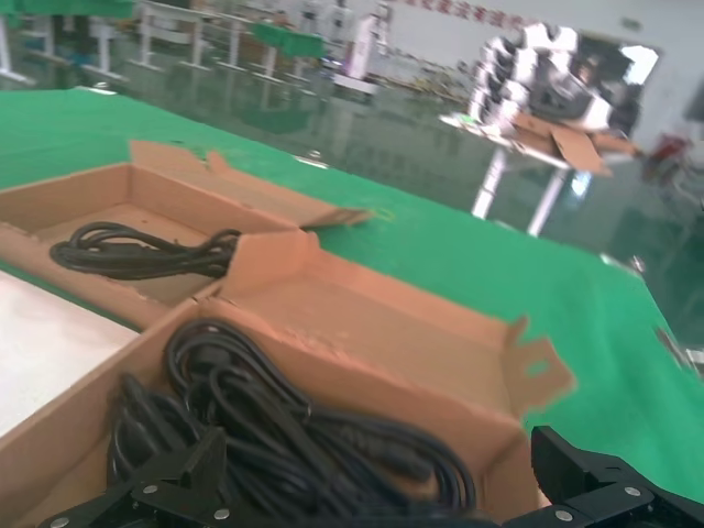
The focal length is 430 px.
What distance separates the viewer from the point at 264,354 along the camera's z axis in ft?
0.967

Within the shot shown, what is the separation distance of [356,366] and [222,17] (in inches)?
205.70

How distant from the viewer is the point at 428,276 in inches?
20.95

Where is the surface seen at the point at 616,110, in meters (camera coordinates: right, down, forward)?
(1.000, -0.592, 1.625)

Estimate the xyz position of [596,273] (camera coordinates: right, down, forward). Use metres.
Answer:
(0.370, 0.012, 0.653)

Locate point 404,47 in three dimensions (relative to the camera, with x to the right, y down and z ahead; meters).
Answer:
(0.585, -2.536, 4.988)

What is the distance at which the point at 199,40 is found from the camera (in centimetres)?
449.8

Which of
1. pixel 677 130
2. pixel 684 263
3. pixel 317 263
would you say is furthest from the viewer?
pixel 677 130

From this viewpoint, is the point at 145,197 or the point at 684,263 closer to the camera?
the point at 145,197

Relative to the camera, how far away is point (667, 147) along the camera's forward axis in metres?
3.598

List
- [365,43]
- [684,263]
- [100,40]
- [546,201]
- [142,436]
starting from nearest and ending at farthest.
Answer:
[142,436] → [546,201] → [684,263] → [100,40] → [365,43]

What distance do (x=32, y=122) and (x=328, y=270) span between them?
22.48 inches

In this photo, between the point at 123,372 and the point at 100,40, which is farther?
the point at 100,40

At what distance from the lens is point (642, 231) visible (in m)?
3.444

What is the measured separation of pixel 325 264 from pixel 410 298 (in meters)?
0.103

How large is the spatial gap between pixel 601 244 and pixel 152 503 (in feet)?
12.177

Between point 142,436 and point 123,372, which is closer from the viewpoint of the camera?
point 142,436

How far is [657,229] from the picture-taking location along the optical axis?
3.430 meters

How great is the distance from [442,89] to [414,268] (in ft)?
16.557

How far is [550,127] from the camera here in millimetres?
1549

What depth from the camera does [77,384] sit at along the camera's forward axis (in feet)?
0.713

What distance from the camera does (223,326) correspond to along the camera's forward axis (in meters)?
0.295

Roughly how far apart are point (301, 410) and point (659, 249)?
3.736 meters
